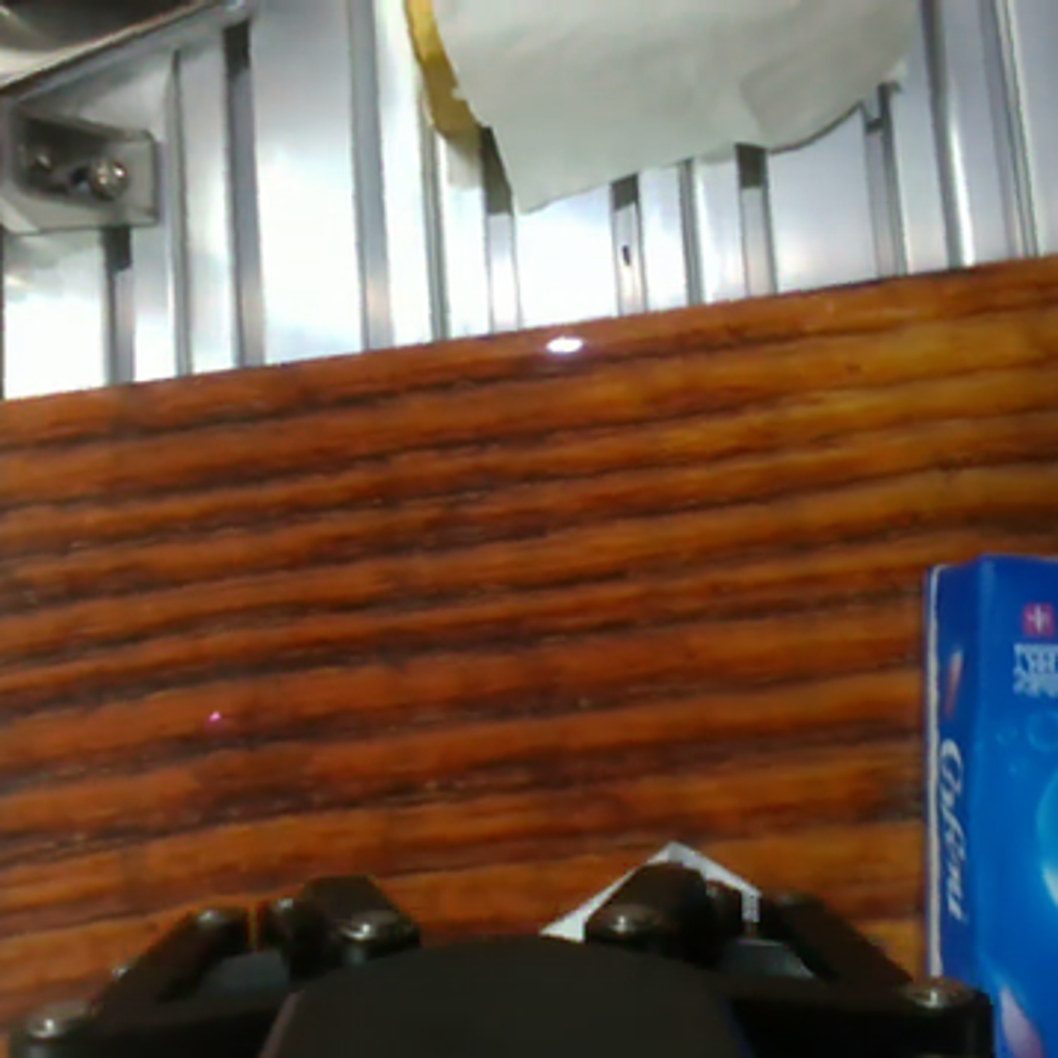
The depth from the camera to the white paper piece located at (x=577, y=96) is 383 millimeters.
